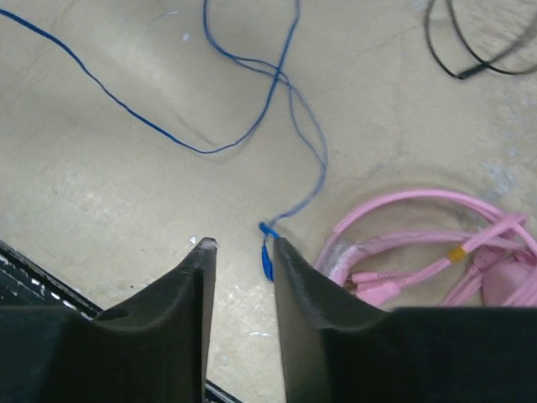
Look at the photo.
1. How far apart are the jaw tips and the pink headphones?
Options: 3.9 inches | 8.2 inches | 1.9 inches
8.2 inches
